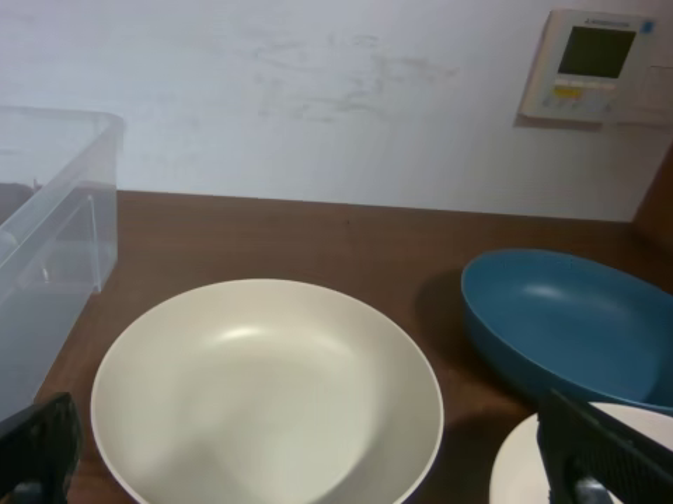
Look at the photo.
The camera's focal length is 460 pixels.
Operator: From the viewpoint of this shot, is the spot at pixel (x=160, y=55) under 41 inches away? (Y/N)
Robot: Y
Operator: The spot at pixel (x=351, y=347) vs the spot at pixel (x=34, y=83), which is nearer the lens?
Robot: The spot at pixel (x=351, y=347)
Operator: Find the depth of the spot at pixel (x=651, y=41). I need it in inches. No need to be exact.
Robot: About 23 inches
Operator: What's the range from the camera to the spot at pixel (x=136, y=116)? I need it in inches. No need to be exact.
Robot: About 21 inches
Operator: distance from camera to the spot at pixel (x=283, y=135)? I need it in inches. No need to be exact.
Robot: About 23 inches
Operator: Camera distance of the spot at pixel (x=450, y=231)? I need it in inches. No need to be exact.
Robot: About 24 inches
